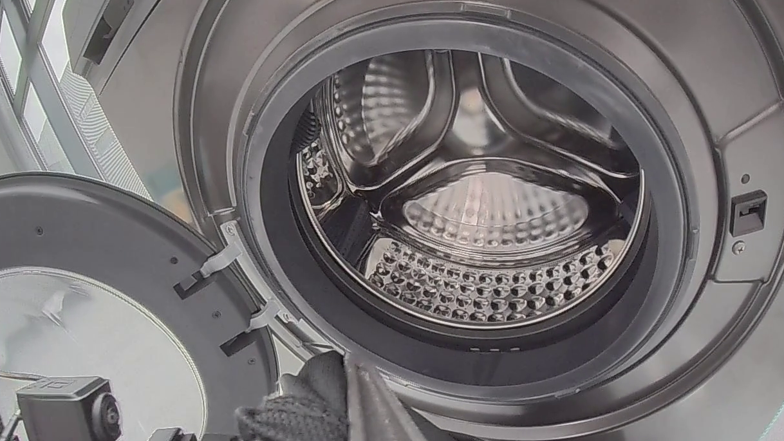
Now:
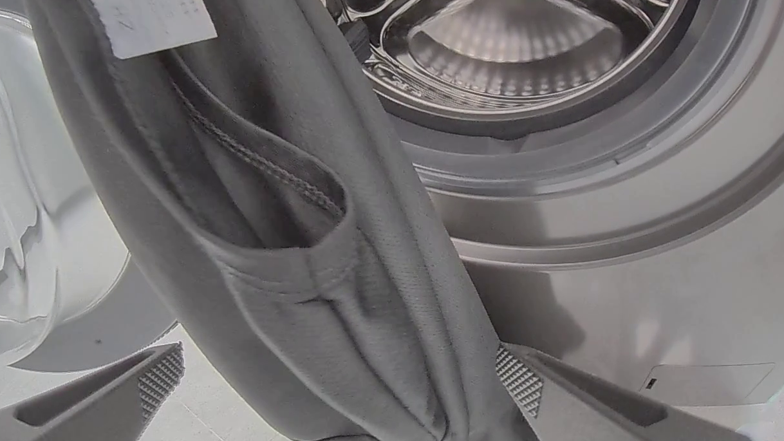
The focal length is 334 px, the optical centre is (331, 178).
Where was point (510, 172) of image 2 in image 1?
[486, 395]
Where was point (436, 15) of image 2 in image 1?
[429, 193]
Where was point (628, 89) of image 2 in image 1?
[574, 330]
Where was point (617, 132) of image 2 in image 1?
[556, 381]
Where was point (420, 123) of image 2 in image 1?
[421, 335]
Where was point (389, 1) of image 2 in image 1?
[386, 181]
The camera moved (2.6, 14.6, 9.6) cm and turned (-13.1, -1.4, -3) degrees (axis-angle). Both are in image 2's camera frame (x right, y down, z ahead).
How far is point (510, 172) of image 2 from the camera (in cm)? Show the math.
Match in image 1: (486, 395)
Lens distortion: too large to triangulate
Depth by eye ~ 19.5 cm
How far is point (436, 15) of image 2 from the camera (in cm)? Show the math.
Match in image 1: (429, 193)
Lens distortion: too large to triangulate
Depth by eye ~ 44.1 cm
